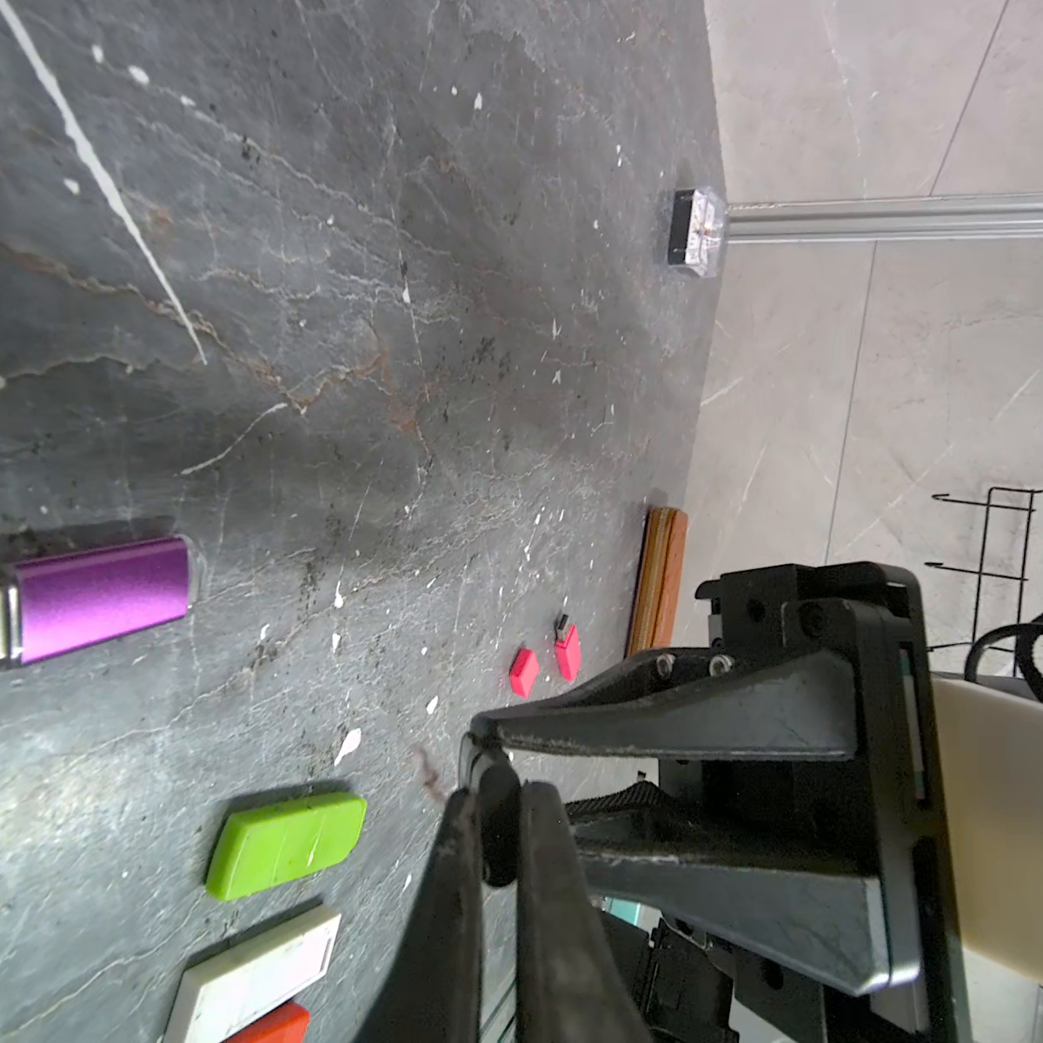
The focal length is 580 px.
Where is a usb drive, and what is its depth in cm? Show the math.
Location: (67, 602)
Edges: (35, 559), (54, 656)
Span in the image = √((54 - 35)² + (656 - 559)²) = 99 px
Real span ≈ 1.7 cm
Depth = focal length · real span / span in the image = 580 · 1.7 / 99 = 10.0 cm
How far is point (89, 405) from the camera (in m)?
0.111
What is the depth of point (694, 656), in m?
0.154
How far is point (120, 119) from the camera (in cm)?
10.8
